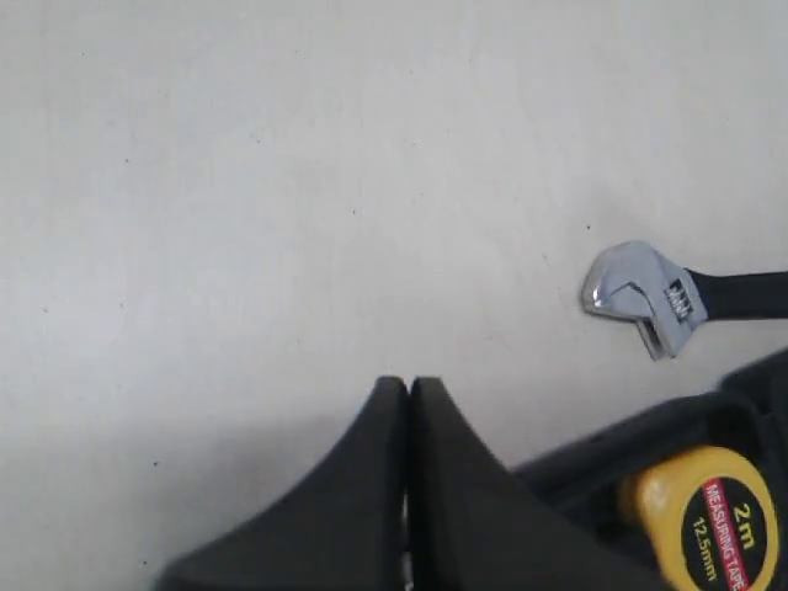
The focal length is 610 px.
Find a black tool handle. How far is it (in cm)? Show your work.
Position in the image: (736, 296)
Endpoints: (738, 276), (738, 318)
Span in the image = 318 − 276 = 42 px
Real span ≈ 2.0 cm
Distance = focal length × real span ÷ span in the image = 610 × 2.0 ÷ 42 = 29.0 cm
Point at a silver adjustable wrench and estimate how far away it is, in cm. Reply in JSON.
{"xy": [633, 283], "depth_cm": 26.2}
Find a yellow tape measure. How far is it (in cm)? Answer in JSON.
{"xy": [702, 504], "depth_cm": 20.8}
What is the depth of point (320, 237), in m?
0.214
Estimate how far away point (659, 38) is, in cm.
32.1
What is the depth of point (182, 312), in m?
0.189
